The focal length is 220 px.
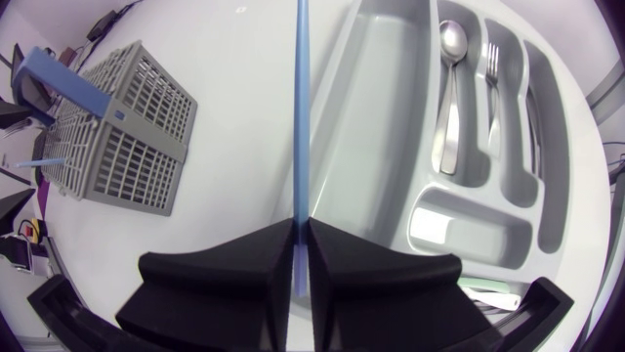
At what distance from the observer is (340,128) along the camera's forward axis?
0.201 meters

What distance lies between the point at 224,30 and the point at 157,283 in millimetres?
359

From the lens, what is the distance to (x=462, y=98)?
18.6cm

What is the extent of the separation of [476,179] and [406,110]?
0.093 meters

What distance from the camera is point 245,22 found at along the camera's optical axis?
0.285 metres

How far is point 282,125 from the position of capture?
0.217 metres

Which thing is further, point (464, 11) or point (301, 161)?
point (464, 11)

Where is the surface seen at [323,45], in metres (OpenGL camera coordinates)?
(0.024, 0.144, -0.240)

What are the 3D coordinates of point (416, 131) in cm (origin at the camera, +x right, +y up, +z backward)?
(8.7, 2.6, -15.5)

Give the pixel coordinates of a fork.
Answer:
[493, 88]

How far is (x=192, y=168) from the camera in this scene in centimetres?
22.3

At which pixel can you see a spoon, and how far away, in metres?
[449, 88], 0.189 metres

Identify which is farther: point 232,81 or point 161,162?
point 232,81

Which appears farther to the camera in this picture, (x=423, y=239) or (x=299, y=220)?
(x=423, y=239)

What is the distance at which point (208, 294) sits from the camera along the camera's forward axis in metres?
0.041

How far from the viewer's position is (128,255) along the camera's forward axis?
20.7cm

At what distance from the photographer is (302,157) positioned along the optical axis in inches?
3.62

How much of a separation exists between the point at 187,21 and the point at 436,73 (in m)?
0.444

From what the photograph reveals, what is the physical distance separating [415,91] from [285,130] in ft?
0.447
